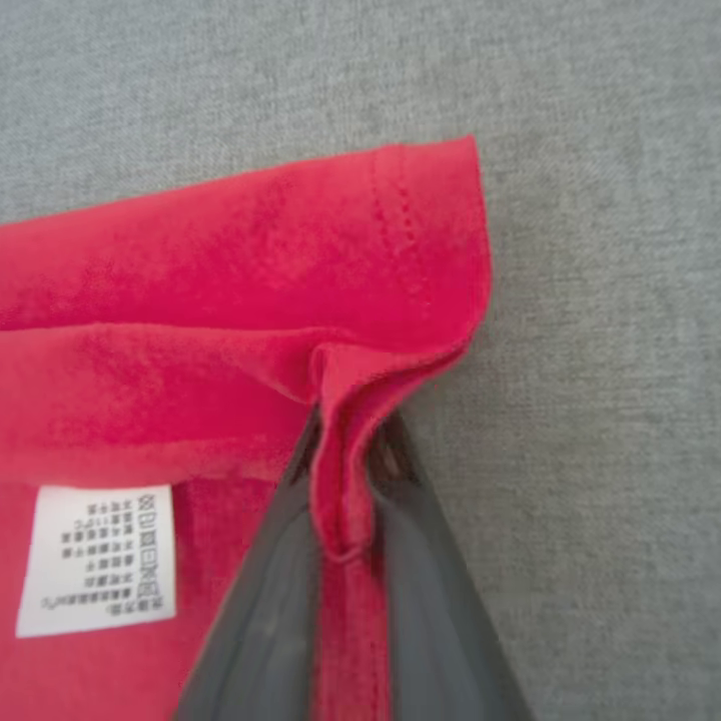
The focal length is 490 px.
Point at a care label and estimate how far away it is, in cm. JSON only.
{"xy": [101, 554], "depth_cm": 9.0}
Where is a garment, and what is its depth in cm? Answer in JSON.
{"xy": [105, 346], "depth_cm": 9.6}
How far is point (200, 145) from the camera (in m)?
0.110
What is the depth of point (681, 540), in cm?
7.8
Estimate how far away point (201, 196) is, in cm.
9.5
